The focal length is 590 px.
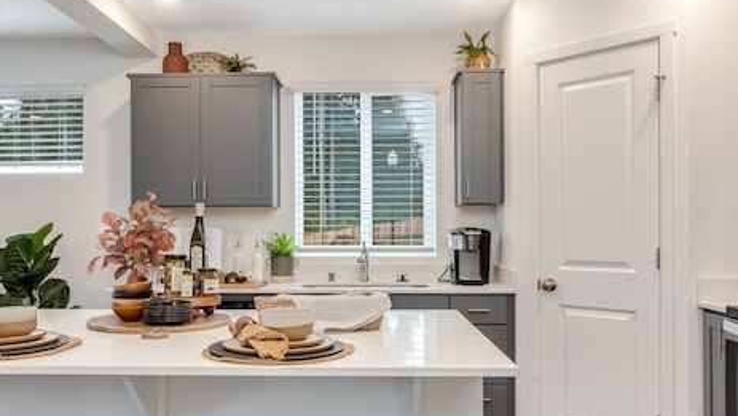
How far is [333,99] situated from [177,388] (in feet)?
9.41

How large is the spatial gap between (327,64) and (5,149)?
241 cm

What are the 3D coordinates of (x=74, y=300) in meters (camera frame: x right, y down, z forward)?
(-2.10, 0.66, 4.13)

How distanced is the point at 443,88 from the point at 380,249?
1211mm

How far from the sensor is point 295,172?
167 inches

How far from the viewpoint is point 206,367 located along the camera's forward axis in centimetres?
140

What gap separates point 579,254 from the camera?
314 cm

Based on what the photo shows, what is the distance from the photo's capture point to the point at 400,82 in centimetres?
422

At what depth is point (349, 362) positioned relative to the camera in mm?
1441

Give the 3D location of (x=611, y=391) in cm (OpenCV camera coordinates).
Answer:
(122, 93, 298)

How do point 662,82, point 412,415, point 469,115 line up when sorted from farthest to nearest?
point 469,115 → point 662,82 → point 412,415

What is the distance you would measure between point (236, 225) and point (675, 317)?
2.77m

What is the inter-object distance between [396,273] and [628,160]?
174cm

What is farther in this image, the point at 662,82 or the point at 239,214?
the point at 239,214

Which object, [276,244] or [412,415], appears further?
[276,244]

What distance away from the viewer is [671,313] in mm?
2797

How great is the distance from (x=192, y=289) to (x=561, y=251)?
6.56 feet

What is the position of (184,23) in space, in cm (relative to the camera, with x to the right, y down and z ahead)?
(-124, -124, 402)

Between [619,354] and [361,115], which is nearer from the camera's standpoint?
[619,354]

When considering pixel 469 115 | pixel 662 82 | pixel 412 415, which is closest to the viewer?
pixel 412 415

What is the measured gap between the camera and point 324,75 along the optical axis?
423cm

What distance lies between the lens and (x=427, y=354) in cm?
154

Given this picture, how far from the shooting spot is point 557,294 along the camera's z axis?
3214mm
